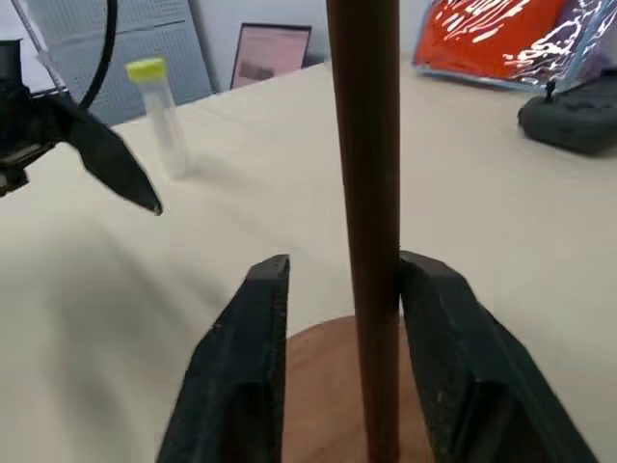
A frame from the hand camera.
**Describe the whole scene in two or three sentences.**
A brown upright rod with a round base stands on a pale tabletop, between the two dark fingers of a gripper. A yellow-capped clear tube and another dark, pointed tool are on the left. Further back are a red item in clear plastic packaging, a dark object and a screen-like panel.

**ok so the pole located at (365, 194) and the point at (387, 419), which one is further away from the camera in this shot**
The point at (387, 419).

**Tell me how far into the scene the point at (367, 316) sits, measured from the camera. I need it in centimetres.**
9.3 cm.

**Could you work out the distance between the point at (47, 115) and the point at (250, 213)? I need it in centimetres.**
17.5 cm.

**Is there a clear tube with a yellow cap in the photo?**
Yes, there is.

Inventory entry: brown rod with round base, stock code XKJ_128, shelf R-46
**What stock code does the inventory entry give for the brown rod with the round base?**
The stock code given for the brown rod is XKJ_128.

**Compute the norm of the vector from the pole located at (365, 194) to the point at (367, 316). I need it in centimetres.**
3.3 cm.

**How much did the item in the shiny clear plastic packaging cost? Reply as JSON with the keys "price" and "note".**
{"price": null, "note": "The photo can't show what the item cost."}

